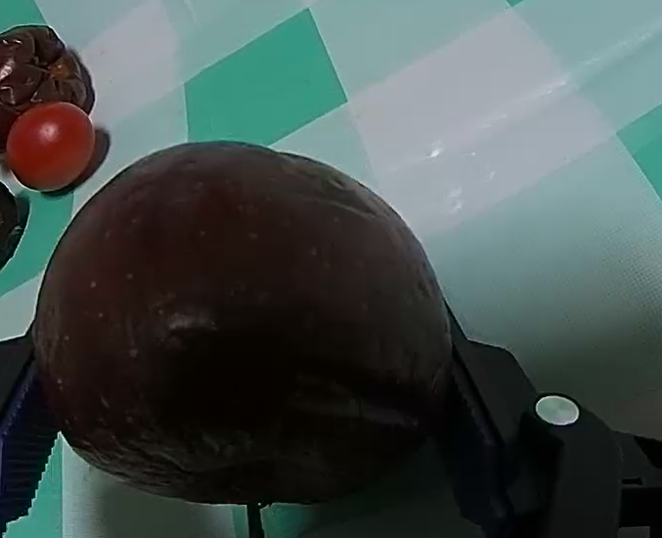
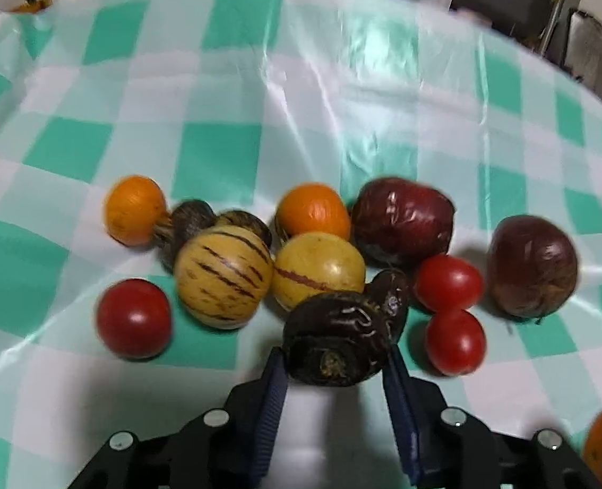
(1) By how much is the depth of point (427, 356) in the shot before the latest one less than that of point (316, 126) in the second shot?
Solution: 125 mm
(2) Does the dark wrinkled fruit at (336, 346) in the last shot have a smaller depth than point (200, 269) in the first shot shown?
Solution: No
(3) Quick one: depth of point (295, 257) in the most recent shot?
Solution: Around 143 mm
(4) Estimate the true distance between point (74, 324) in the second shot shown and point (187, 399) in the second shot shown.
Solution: Around 79 mm
